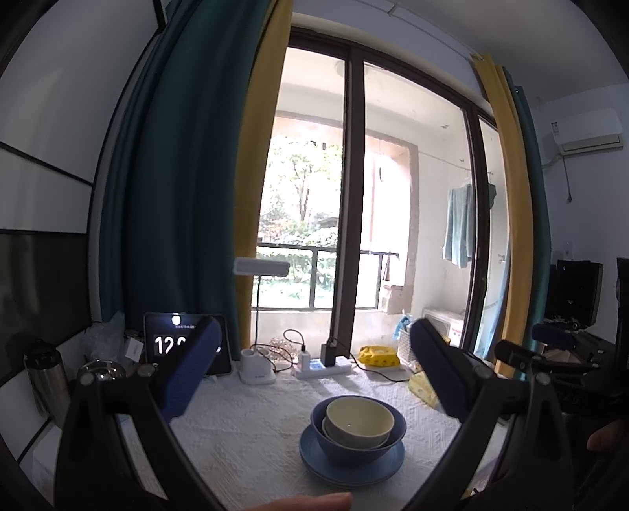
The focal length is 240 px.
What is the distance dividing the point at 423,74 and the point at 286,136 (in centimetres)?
91.8

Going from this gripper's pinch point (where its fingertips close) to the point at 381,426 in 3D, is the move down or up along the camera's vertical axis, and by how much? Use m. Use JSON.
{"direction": "down", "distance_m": 0.258}

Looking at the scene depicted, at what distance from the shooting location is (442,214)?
1.19 metres

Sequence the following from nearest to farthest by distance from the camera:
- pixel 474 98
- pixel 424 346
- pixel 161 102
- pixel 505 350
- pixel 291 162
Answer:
1. pixel 424 346
2. pixel 505 350
3. pixel 161 102
4. pixel 291 162
5. pixel 474 98

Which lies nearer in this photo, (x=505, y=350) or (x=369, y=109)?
(x=505, y=350)

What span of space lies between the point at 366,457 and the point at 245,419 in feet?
0.94

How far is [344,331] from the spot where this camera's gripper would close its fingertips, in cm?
79.2

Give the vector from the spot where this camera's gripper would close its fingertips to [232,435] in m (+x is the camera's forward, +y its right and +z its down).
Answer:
(0.231, -0.160, 0.328)

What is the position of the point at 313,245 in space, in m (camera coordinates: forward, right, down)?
(0.916, 0.003, -0.032)

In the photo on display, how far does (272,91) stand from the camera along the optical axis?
2.001 ft

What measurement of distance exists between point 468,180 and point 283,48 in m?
1.25

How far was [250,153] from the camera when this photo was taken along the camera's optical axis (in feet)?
2.02

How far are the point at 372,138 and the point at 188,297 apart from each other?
978mm

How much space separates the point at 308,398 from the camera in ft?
1.78

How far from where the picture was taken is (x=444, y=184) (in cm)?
116.6

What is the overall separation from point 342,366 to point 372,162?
0.83m

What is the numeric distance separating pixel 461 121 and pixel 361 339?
1.41 m

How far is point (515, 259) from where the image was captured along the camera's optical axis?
910 millimetres

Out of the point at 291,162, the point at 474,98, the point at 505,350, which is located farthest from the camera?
the point at 474,98

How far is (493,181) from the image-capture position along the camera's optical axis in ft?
5.40

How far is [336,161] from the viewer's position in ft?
2.98

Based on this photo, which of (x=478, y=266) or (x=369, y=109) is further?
(x=478, y=266)

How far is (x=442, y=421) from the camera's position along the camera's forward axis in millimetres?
402

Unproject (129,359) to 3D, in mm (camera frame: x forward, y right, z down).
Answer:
(399, -426, 244)

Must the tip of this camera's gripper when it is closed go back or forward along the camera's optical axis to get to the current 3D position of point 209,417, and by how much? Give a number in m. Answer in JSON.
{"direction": "forward", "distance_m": 0.268}

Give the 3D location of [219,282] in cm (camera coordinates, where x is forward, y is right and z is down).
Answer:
(63.5, -26.1, 7.9)
